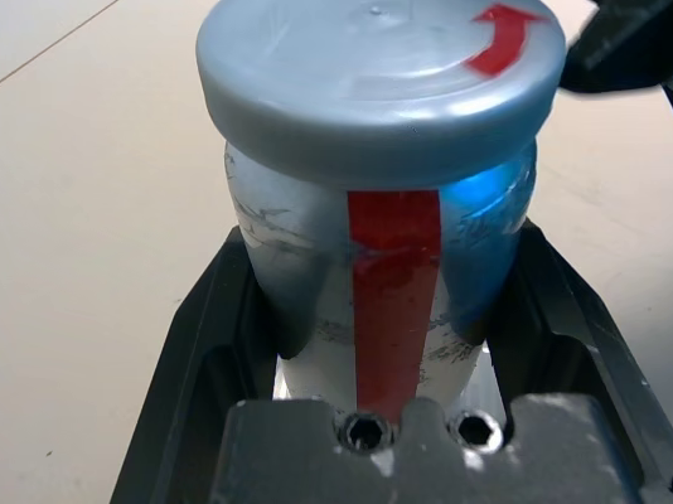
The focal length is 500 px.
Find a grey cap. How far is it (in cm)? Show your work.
Position in the image: (391, 69)
Edges: (199, 71), (560, 71)
Size in the image = 560 - 199 = 361 px
Actual size ≈ 5.3 cm
Depth = focal length × actual size / size in the image = 500 × 5.3 / 361 = 7.3 cm
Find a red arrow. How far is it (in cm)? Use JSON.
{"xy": [511, 22], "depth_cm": 7.8}
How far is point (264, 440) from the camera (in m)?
0.07
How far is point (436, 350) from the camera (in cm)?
9.9
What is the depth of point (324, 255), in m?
0.08
